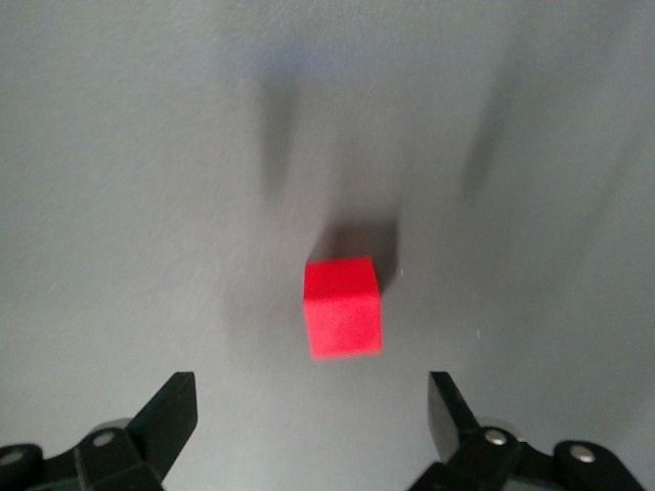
From where this photo was taken, how far away is the surface at (227,400)? I need it in cm.
24.7 centimeters.
Measured from the camera, is the surface at (457,81) farther than the surface at (121,388)? Reply YES or NO.
NO.
What's the depth of the surface at (493,274) in this frame? I need it in cm.
20.8 centimeters.
Depth reading at the surface at (527,194)? I need it in cm.
18.7 centimeters.
Depth estimate for the surface at (154,142), please. I need it in cm.
17.2 centimeters.
Tell me the distance from the camera to the surface at (345,228). I need it in cm.
19.4 centimeters.
